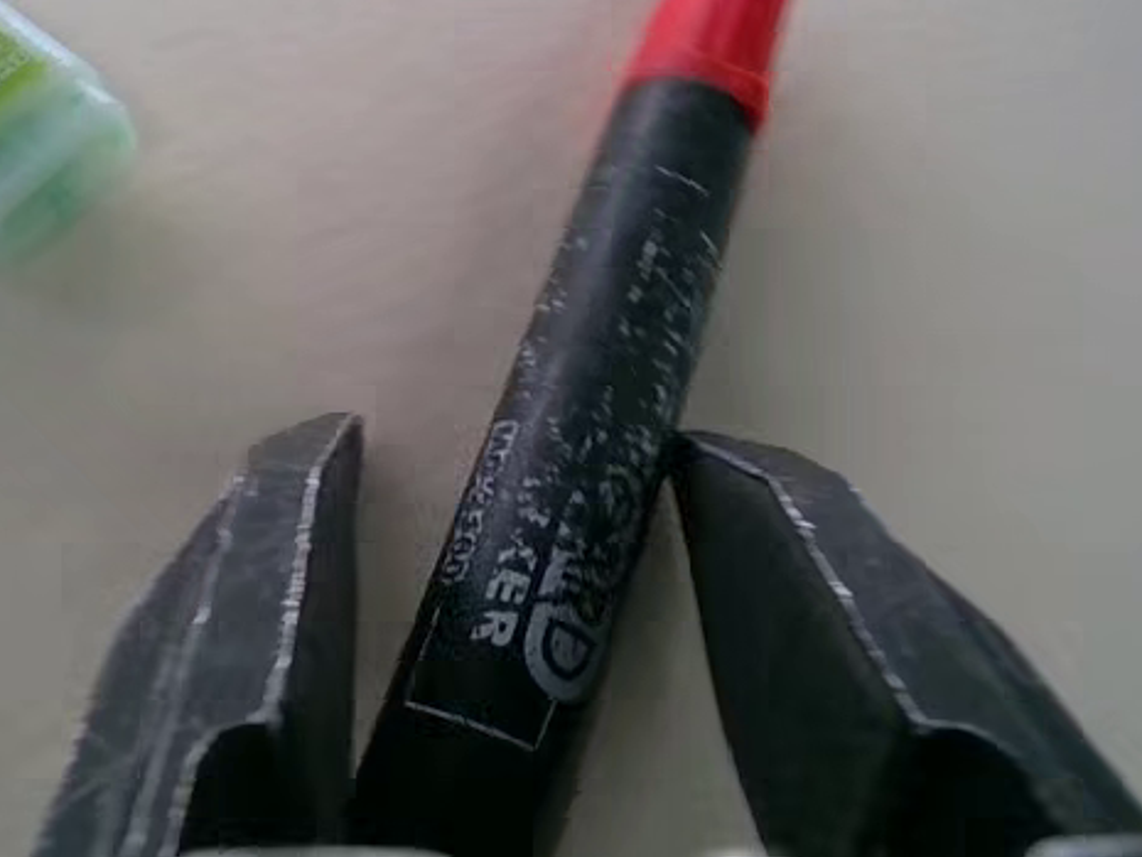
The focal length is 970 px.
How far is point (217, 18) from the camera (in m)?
0.12
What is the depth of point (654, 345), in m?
0.10
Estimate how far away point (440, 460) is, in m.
0.10
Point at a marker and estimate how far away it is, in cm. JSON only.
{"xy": [499, 664], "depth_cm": 8.1}
